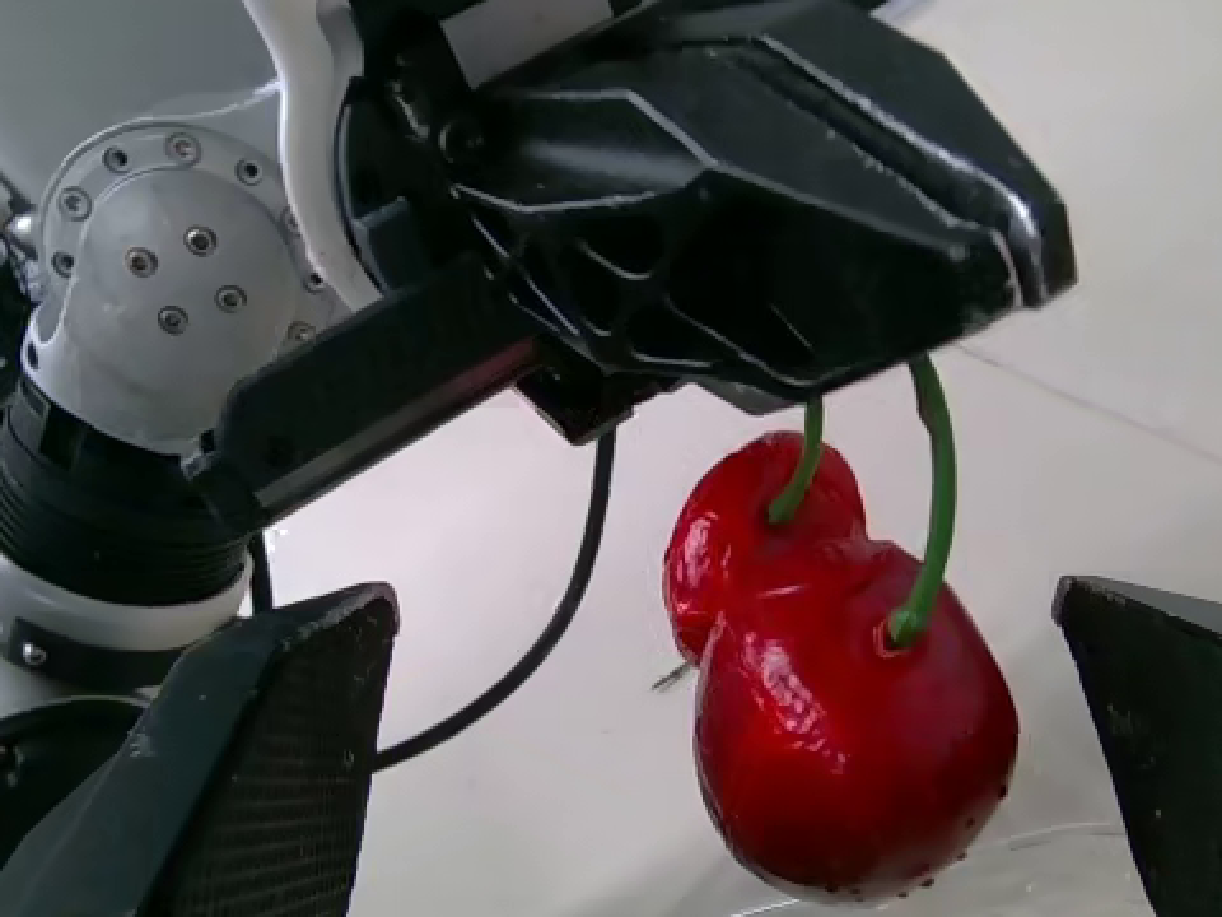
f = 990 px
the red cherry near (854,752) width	3 cm.
